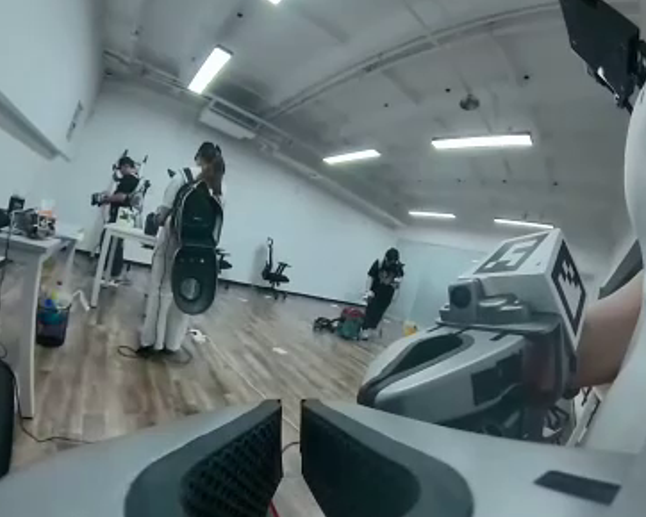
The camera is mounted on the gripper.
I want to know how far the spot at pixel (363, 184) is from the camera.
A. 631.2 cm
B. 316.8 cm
A. 631.2 cm
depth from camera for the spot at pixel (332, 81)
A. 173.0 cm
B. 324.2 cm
B. 324.2 cm
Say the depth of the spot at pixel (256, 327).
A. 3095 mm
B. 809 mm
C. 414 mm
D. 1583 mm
A. 3095 mm
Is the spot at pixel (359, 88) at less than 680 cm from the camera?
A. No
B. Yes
B. Yes
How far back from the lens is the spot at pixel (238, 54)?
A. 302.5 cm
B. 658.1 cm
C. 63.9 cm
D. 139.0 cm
A. 302.5 cm
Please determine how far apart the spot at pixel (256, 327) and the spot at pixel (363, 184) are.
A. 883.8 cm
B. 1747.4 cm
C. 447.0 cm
C. 447.0 cm
